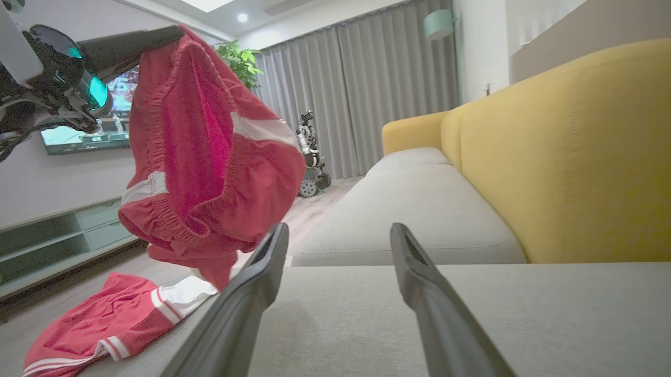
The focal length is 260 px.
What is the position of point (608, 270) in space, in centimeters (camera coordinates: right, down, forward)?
(37.3, 8.3, 33.8)

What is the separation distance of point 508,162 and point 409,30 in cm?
331.4

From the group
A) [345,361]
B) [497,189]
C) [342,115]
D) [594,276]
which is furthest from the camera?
[342,115]

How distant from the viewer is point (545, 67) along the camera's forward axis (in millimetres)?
1084

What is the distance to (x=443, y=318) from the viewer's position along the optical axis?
6.6cm

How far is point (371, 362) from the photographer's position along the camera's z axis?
10.05 inches

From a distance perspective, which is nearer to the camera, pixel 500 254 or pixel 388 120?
pixel 500 254

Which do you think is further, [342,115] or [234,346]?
[342,115]

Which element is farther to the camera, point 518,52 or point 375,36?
point 375,36

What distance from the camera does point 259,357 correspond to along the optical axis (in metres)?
0.288

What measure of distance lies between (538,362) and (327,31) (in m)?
4.111

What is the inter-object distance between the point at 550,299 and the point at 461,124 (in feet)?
4.439

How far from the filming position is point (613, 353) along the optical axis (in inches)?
8.38

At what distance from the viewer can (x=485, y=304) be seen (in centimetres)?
30.6

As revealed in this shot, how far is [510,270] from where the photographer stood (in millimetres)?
380

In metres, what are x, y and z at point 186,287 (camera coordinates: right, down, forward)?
(-0.273, 0.142, 0.470)

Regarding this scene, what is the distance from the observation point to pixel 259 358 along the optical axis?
0.942ft

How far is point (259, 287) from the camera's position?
0.265ft

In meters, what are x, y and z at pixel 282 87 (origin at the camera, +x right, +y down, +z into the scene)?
(-0.800, -1.827, 3.830)

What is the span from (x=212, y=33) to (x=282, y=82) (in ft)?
3.482

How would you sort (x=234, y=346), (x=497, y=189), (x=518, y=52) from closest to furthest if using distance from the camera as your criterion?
(x=234, y=346), (x=497, y=189), (x=518, y=52)

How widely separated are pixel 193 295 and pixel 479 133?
1.033m

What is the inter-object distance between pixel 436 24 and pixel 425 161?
1.918m
